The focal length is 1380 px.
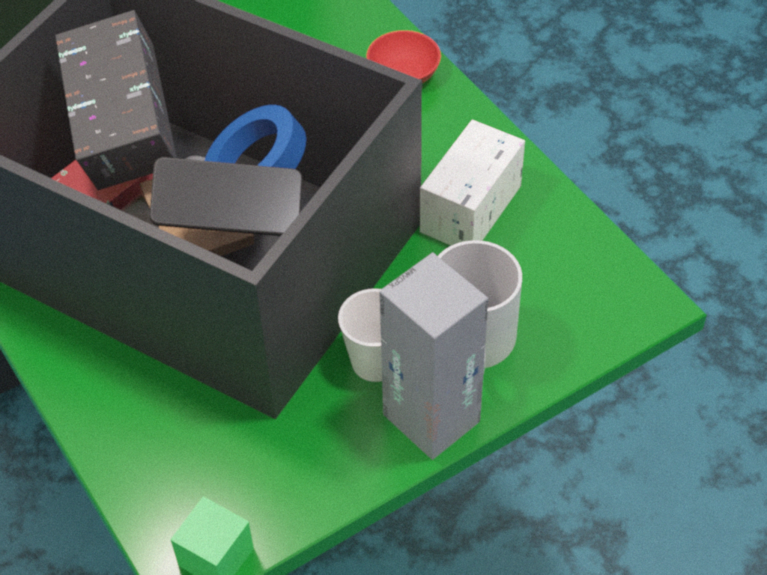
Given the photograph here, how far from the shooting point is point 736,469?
2084 millimetres

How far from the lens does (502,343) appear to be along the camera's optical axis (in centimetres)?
141.0

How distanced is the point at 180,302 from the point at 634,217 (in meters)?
1.254

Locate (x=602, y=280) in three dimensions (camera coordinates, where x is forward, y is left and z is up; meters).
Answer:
(1.499, -0.238, 0.008)

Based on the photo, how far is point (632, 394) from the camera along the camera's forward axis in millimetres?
2172

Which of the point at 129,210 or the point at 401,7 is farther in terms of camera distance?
the point at 401,7

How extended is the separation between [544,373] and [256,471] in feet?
1.024

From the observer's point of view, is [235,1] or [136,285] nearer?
[136,285]

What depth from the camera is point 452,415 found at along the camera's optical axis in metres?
1.331

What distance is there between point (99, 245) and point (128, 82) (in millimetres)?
180

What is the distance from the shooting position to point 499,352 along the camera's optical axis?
55.87 inches

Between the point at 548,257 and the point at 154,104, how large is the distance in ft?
1.504

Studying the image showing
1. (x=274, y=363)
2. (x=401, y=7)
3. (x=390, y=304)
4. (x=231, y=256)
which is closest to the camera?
(x=390, y=304)

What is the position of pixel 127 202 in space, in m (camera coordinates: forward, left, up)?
(1.504, 0.279, 0.093)

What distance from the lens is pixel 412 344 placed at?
4.083ft

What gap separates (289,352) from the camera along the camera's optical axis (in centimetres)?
135.7

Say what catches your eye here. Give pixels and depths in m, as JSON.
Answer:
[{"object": "cube", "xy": [212, 540], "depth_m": 1.255}]

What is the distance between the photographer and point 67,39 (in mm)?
1433
